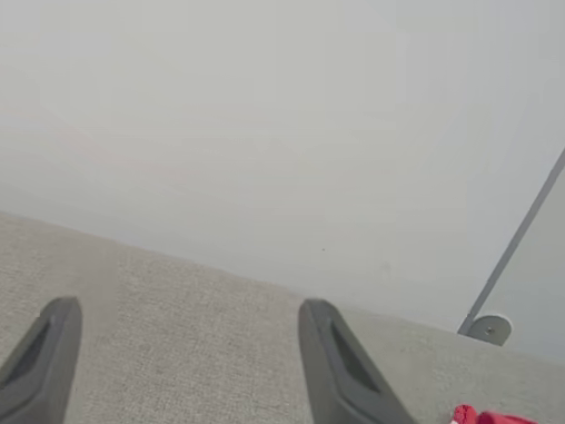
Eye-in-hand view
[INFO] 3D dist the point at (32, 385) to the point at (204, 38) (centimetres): 44.6
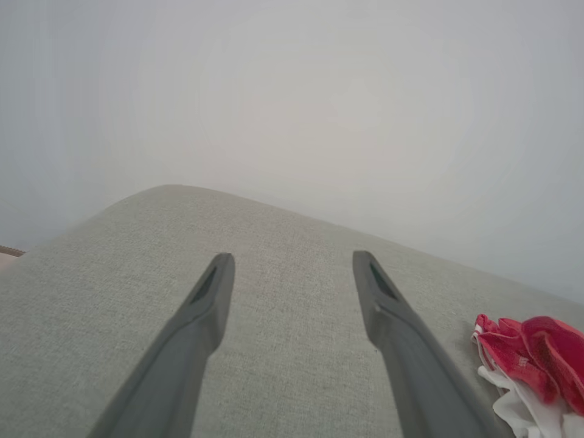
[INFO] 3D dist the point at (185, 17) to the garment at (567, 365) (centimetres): 70.3
